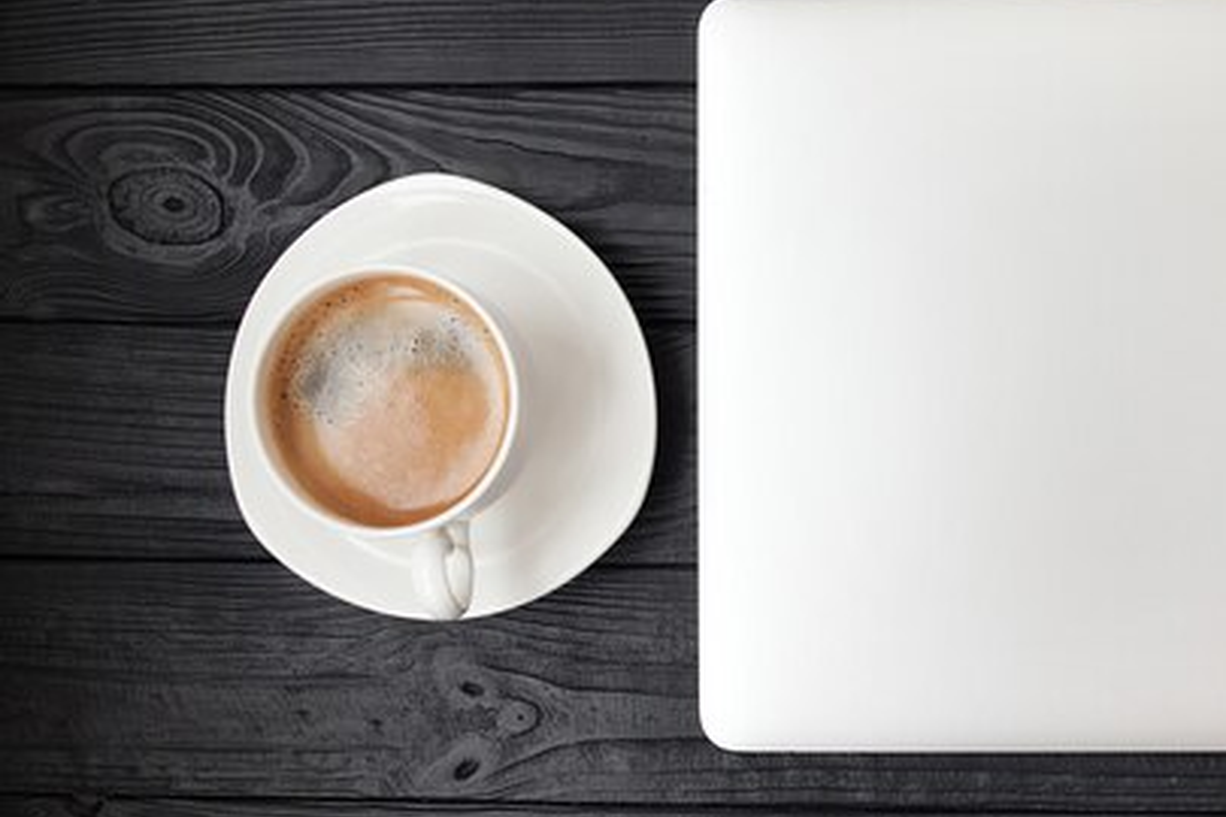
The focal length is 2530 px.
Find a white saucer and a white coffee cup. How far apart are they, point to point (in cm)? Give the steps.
White saucer: pixel (555, 391), depth ≈ 81.1 cm
White coffee cup: pixel (437, 531), depth ≈ 78.2 cm
Difference in the image plane ≈ 5.4 cm
Depth difference = 81.1 − 78.2 = 2.9 cm
Straight-line distance = √(difference in the image plane² + depth difference²) = √(5.4² + 2.9²) = 6.1 cm
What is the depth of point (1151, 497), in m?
0.767
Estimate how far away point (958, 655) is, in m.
0.774
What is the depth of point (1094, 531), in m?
0.770
